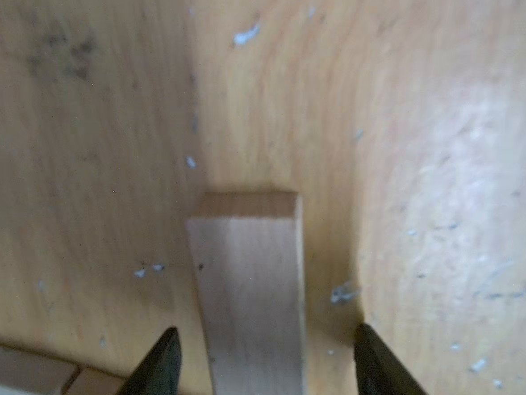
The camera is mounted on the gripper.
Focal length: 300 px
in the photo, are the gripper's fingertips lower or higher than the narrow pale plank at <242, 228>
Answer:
lower
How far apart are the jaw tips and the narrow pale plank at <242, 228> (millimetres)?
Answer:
approximately 42 mm
